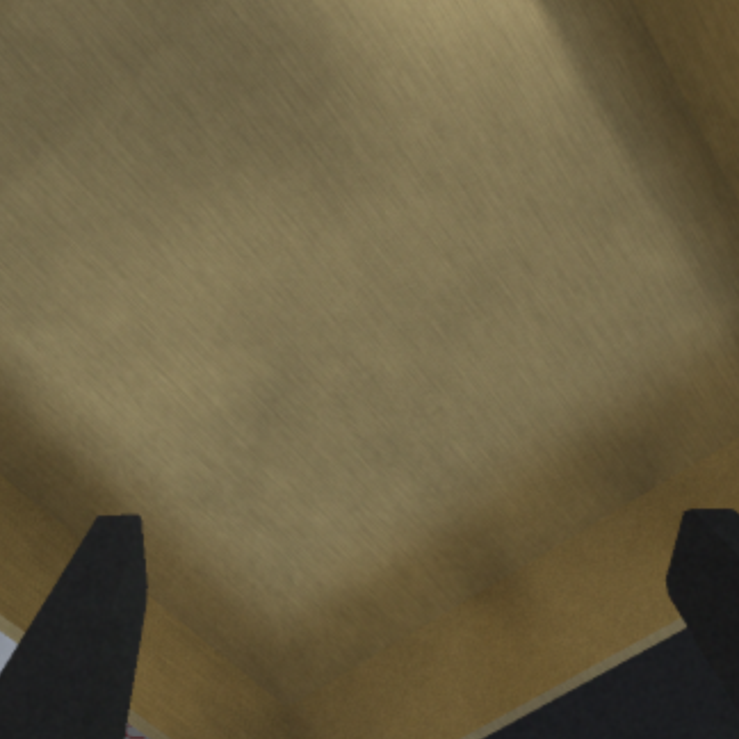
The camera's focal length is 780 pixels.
Please identify which of the spot at pixel (685, 500) and the bin near (295, 226) is nearest the camera.

The nearer one is the bin near (295, 226).

between the spot at pixel (224, 167) and the spot at pixel (571, 404) which is further from camera

The spot at pixel (571, 404) is more distant.

Estimate the camera's range to the spot at pixel (197, 413). Report lengths in mm. Roughly is fine.

Roughly 262 millimeters.

Say the depth of the spot at pixel (222, 610). Report lengths in mm. Roughly is fine.

About 304 millimeters.

In this picture, how far from the camera is the spot at pixel (183, 509)? Report lengths in mm. Roughly is fine.

Roughly 279 millimeters.

